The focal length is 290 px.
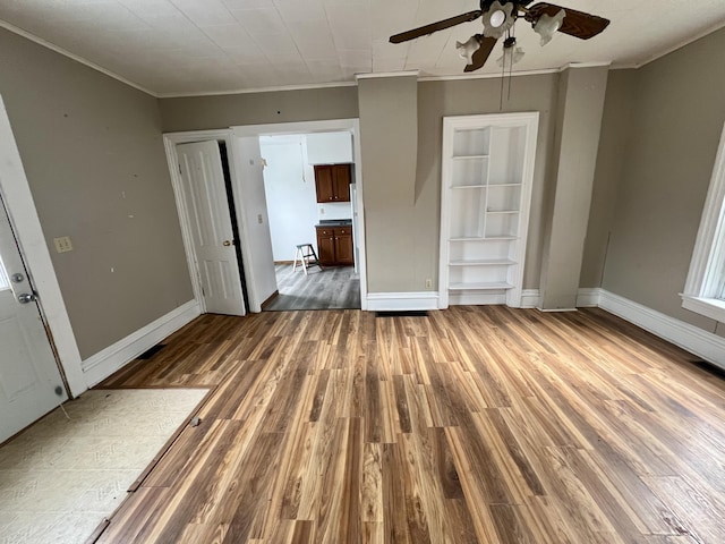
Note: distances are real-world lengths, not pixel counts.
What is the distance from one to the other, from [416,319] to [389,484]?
2087 mm

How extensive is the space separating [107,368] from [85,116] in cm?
217

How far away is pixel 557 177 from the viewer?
311 cm

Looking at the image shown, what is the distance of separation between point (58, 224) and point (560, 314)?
4843 millimetres

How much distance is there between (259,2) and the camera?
1777 mm

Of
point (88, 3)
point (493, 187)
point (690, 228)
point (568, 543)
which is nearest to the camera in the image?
point (568, 543)

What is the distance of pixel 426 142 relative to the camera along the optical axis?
3.25 m

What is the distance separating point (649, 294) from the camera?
9.52ft

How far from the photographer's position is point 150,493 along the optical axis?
1.50m

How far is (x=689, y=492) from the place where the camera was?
4.55 feet

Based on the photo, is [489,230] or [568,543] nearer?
[568,543]

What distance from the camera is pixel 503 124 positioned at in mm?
3189

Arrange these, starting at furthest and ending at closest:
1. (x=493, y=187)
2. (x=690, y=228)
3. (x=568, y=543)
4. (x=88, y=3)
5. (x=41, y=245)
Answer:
(x=493, y=187) > (x=690, y=228) > (x=41, y=245) > (x=88, y=3) > (x=568, y=543)

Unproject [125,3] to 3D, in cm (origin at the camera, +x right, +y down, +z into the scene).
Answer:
(-142, -161, 173)

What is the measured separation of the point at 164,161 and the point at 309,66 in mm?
2036

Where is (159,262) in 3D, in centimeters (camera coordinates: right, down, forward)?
(-224, -11, 318)

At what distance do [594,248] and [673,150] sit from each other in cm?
115

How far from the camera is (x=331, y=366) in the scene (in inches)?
100

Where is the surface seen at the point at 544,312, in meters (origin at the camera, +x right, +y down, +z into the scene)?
(2.17, 0.48, 3.44)

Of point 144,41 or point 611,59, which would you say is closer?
point 144,41

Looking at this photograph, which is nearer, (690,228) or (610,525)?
(610,525)

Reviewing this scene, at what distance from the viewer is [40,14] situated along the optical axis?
1.80m

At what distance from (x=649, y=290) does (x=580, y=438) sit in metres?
2.14
